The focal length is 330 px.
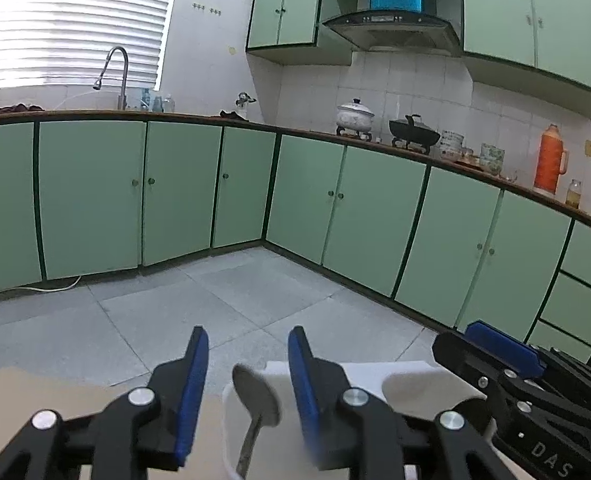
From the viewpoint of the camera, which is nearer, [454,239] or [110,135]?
[110,135]

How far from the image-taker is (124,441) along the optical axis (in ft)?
0.173

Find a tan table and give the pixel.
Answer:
(0, 419)

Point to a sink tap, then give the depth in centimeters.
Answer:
(125, 73), 139.9 centimeters

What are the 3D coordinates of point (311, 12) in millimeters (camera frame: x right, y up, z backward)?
(155, 1448, -1712)

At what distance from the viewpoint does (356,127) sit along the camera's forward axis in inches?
71.59

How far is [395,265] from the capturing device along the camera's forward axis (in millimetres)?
1567

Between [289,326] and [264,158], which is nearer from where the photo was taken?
[289,326]

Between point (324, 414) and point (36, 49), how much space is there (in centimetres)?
195.7

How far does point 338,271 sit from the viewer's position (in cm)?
179.7

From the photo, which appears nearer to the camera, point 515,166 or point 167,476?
point 167,476

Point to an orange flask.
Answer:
(551, 159)

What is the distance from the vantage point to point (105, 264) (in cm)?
128.2

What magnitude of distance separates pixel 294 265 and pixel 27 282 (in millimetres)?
1446

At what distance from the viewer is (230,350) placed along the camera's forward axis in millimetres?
1085

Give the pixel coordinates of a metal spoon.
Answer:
(255, 406)

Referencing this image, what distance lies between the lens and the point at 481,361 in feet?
0.434

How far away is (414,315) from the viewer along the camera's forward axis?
153.5 centimetres

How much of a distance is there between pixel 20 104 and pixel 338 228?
1662 millimetres

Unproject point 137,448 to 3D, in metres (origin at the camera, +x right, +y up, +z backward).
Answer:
(-0.033, -0.046, -0.055)

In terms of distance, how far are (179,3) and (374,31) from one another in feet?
4.016
